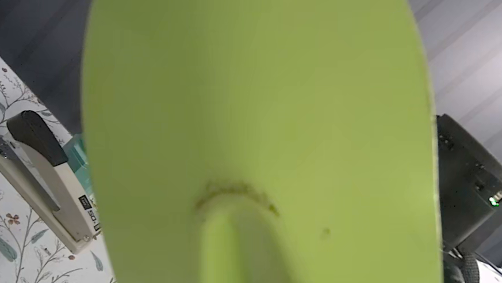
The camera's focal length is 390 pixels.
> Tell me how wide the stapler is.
roughly 5.7 centimeters
